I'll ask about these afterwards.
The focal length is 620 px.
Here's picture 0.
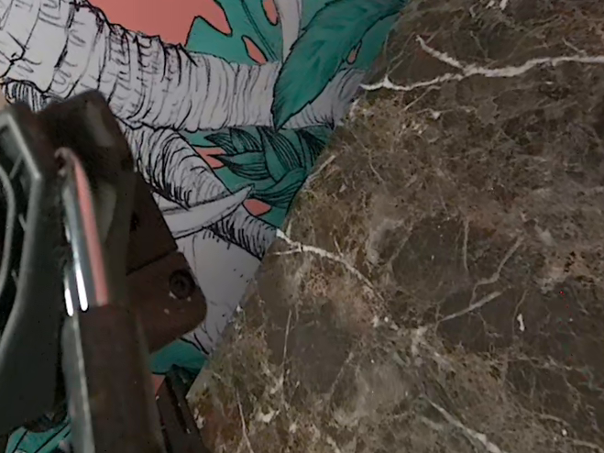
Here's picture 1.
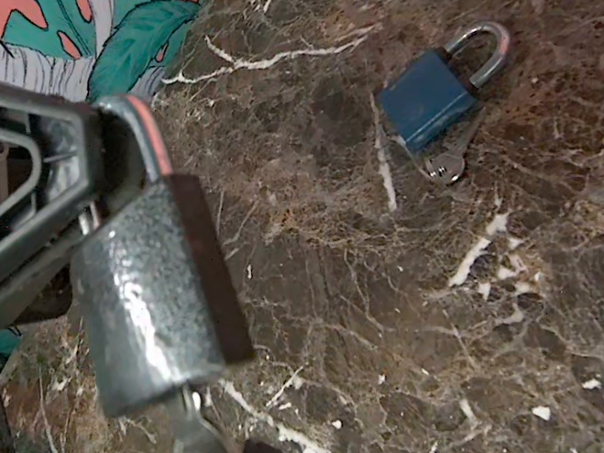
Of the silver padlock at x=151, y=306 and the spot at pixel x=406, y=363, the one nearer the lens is the silver padlock at x=151, y=306.
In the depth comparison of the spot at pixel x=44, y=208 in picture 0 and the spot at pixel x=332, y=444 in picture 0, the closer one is the spot at pixel x=44, y=208 in picture 0.
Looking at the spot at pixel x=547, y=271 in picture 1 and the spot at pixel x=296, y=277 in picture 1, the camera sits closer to the spot at pixel x=547, y=271 in picture 1.
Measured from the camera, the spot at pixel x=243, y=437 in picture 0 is 57.4 cm away.
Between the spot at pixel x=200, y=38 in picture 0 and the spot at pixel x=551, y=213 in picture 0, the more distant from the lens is the spot at pixel x=200, y=38 in picture 0.
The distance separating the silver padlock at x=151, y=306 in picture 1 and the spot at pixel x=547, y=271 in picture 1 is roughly 24.0 cm.
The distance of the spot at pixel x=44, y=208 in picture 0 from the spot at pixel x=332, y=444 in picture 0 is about 42.5 cm.
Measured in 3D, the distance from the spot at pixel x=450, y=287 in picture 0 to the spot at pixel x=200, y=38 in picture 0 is 33.2 cm.
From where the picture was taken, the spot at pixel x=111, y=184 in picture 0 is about 9.8 cm away.
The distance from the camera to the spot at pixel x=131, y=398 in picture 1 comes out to 9.3 cm.
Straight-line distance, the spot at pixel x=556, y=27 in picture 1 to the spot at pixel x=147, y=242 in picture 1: 30.5 cm.
